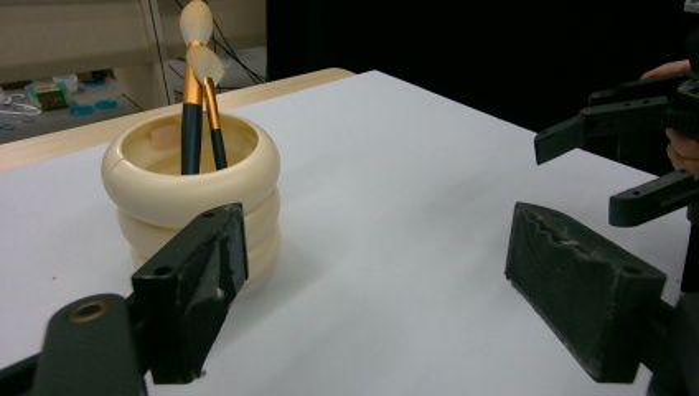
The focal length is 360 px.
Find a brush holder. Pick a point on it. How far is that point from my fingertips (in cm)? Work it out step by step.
Where the fingertips would meet: at (380, 222), depth ≈ 11.4 cm
Brush holder: at (160, 197), depth ≈ 18.7 cm
Forward = object depth − fingertip depth = 18.7 − 11.4 = 7.3 cm
Right of the fingertips ≈ -10.9 cm
Down from the fingertips ≈ -0.8 cm
Total distance = √(forward² + right² + down²) = √(7.3² + (-10.9)² + (-0.8)²) = 13.1 cm
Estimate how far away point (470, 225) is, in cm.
34.1
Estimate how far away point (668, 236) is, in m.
0.36
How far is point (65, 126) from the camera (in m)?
1.63
